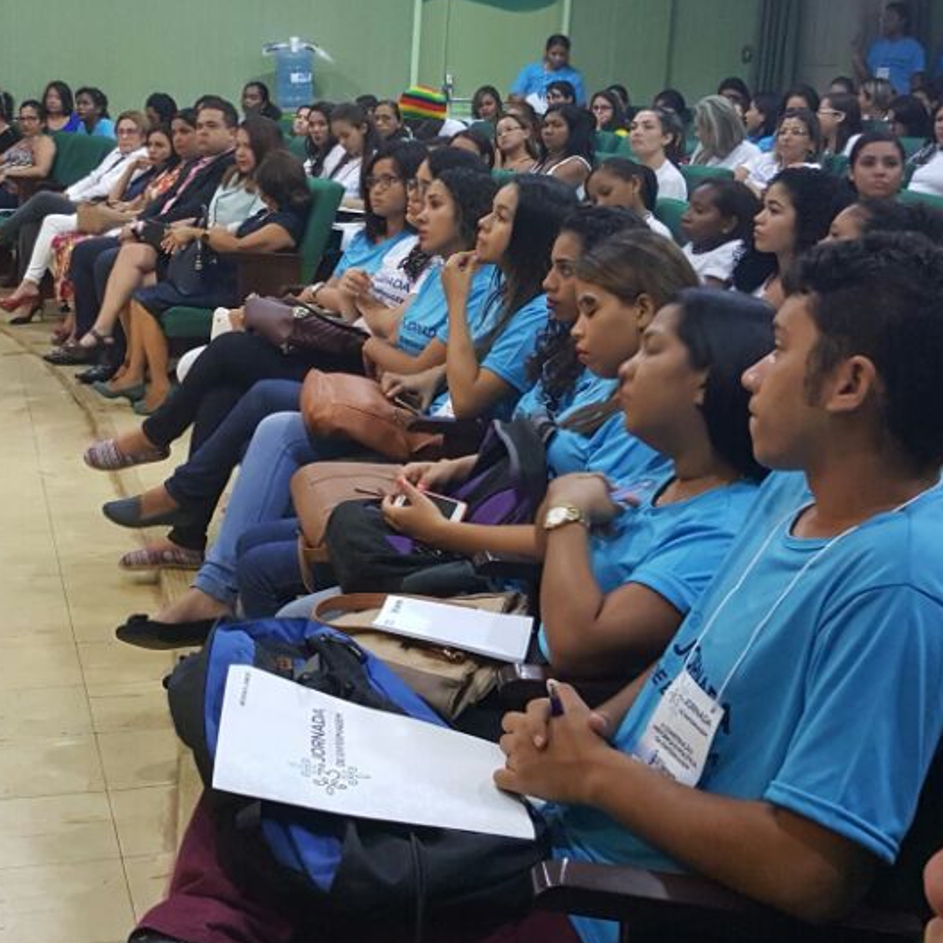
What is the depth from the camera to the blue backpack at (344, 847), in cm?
147.6
